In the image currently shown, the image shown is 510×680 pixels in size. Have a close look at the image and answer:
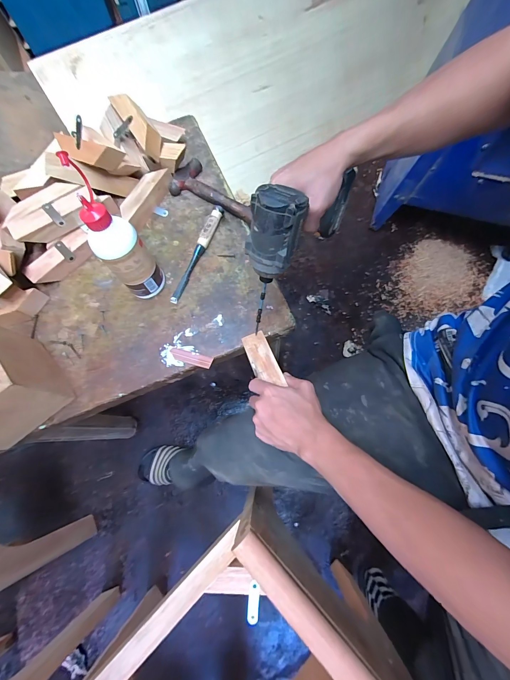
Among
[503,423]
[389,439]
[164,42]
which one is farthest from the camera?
[164,42]

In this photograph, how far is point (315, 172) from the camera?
334 millimetres

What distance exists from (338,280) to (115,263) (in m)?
0.888

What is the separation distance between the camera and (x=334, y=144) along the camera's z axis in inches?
12.85

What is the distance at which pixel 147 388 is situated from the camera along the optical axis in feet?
1.657

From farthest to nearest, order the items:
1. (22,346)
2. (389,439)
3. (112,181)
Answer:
(112,181) → (22,346) → (389,439)

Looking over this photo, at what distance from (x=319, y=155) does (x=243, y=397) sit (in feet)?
2.593

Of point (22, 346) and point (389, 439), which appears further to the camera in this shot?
point (22, 346)

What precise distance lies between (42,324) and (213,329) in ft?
1.114

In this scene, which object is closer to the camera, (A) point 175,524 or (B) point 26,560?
(B) point 26,560

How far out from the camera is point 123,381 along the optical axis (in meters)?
0.502

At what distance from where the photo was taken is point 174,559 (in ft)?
2.836

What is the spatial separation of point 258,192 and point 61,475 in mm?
1120

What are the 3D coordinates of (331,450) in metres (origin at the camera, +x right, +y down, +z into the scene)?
(0.089, 0.129, 0.332)

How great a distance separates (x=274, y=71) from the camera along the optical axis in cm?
109.8

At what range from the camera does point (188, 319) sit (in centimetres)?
52.7

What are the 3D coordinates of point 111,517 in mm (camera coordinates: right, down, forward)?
(-466, 576, 922)

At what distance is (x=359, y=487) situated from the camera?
0.977ft

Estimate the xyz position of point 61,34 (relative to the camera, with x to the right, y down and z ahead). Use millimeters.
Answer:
(-673, -1064, 989)

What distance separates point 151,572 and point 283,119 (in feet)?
5.564

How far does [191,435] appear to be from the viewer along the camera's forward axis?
3.177ft

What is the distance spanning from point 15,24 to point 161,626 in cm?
169.8

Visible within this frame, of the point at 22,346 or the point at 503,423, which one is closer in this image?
the point at 503,423
